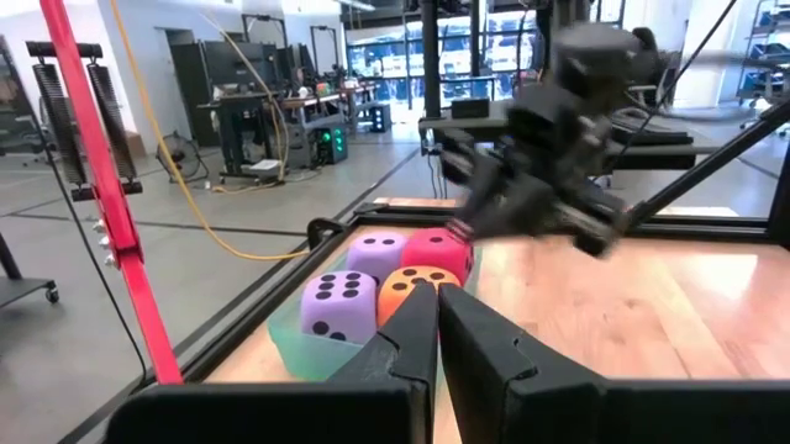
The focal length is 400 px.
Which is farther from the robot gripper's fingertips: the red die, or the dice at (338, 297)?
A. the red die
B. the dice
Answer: A
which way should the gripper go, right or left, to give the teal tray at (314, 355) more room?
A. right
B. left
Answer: A
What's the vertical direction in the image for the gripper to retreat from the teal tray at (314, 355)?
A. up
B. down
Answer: A
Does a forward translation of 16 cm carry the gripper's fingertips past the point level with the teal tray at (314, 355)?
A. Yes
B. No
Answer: B
